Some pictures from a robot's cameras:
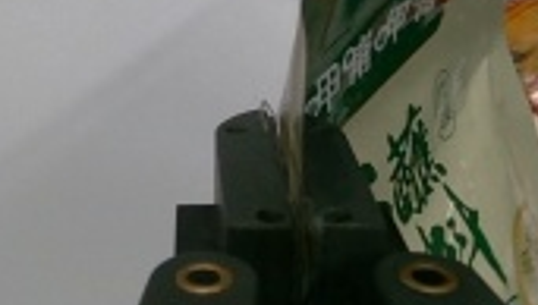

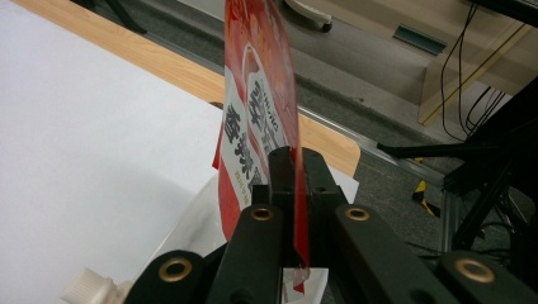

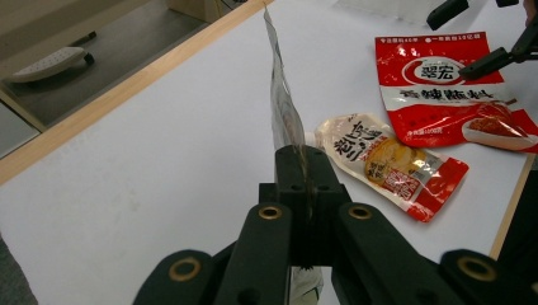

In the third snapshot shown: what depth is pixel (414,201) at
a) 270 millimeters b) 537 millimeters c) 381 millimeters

a

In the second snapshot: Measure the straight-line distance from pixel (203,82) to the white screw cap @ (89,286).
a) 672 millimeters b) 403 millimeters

b

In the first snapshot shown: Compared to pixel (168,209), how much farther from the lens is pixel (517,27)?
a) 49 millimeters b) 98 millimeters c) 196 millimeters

a

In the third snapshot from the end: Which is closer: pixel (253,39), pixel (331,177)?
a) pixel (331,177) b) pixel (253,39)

a

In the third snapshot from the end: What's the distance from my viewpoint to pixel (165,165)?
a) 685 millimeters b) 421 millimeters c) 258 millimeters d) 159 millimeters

c

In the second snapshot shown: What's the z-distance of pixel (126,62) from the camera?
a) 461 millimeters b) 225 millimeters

a

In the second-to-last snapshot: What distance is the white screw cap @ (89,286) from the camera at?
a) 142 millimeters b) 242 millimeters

a

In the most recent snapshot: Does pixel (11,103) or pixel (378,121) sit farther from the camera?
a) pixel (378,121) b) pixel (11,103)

b

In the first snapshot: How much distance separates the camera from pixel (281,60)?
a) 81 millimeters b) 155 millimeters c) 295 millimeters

c

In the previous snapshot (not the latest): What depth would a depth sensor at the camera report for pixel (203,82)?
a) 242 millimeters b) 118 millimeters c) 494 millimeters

c

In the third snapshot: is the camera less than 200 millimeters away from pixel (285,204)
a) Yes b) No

a

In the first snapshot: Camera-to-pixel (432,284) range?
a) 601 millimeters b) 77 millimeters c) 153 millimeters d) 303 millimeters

b

